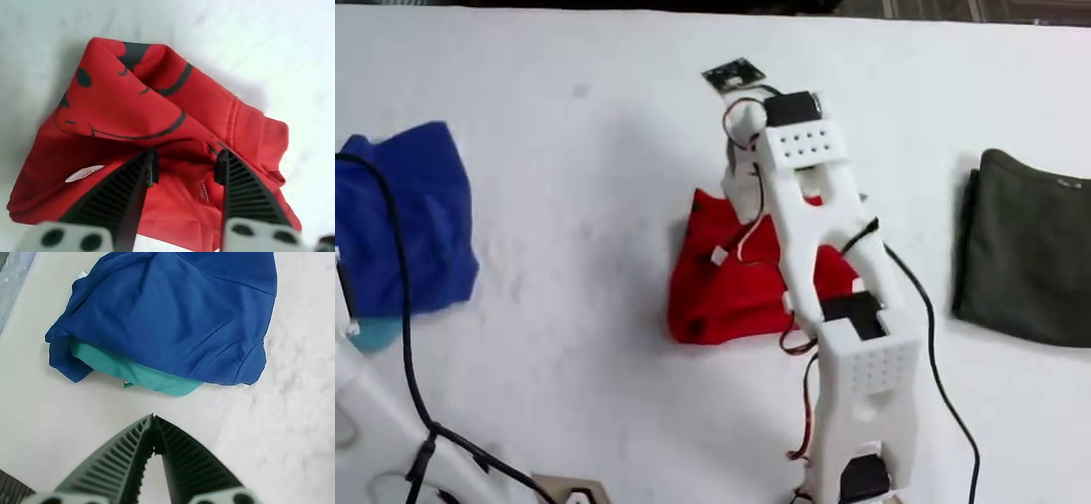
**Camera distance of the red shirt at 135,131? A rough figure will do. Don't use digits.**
one hundred thirty-nine millimetres

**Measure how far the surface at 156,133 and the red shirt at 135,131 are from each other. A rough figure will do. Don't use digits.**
thirteen millimetres

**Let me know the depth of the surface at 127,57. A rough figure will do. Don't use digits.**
one hundred thirty-seven millimetres

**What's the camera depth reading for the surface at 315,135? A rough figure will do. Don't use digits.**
one hundred seventy-eight millimetres

